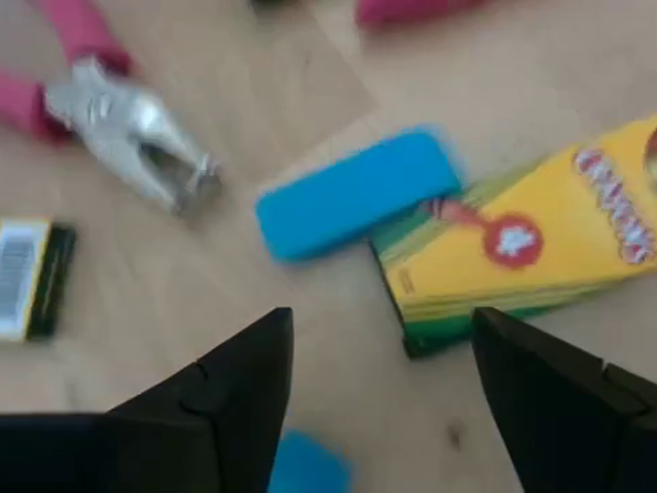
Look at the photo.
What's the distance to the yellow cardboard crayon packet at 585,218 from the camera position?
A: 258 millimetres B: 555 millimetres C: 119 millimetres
C
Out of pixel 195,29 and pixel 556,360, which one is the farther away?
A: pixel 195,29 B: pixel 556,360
A
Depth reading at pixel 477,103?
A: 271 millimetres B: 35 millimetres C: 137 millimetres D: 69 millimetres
C
